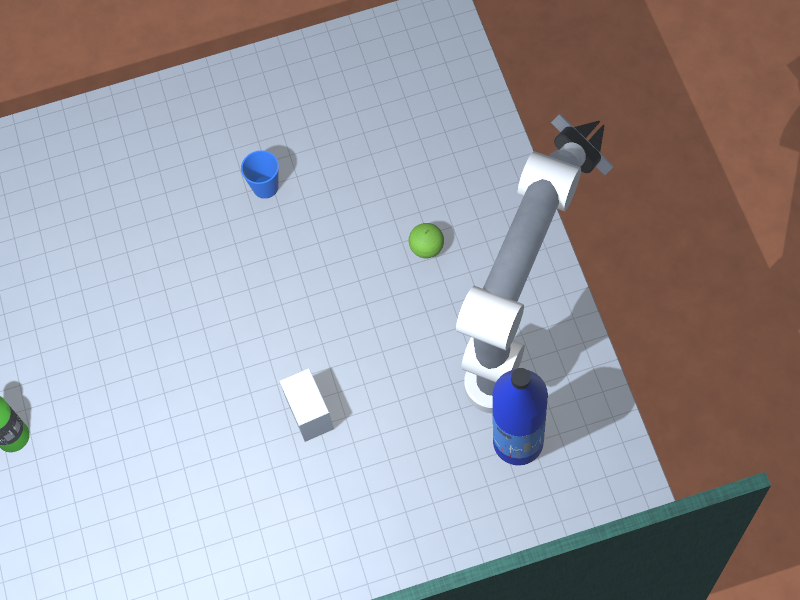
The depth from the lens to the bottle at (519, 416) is 2.37 metres.
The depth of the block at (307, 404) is 2.56 metres.
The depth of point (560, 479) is 2.57 metres.
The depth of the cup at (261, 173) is 2.84 metres.
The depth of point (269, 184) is 2.77 metres.
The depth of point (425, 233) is 2.71 metres.
